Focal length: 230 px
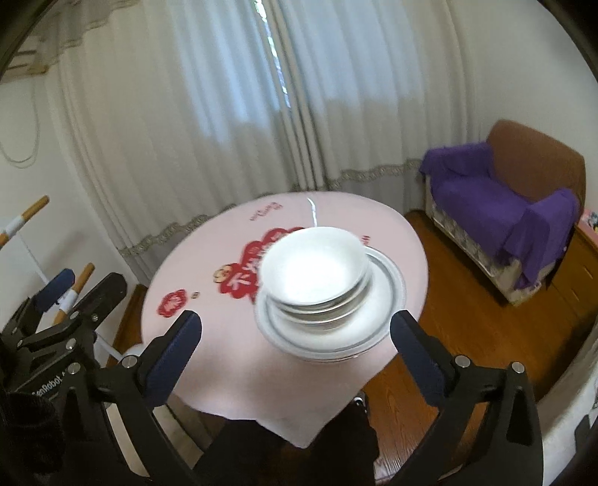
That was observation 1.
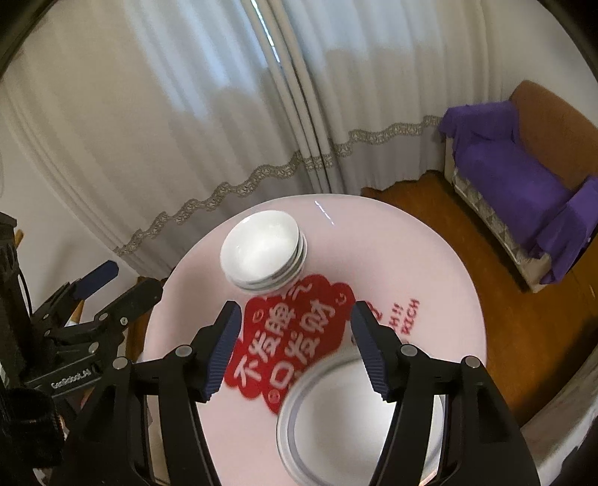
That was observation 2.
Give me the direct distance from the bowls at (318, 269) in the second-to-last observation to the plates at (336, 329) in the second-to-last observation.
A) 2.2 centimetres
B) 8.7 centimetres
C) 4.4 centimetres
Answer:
B
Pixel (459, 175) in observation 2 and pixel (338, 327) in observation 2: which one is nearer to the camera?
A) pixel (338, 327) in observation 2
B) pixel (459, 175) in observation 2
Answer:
A
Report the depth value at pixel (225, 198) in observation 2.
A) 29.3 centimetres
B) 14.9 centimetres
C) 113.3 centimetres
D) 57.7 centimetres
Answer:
C
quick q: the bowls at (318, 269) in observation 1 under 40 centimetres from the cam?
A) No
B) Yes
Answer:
B
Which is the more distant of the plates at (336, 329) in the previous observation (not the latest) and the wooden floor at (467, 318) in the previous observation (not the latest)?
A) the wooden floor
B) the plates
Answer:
A
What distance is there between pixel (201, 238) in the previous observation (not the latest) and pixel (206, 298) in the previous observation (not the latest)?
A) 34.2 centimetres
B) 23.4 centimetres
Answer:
B
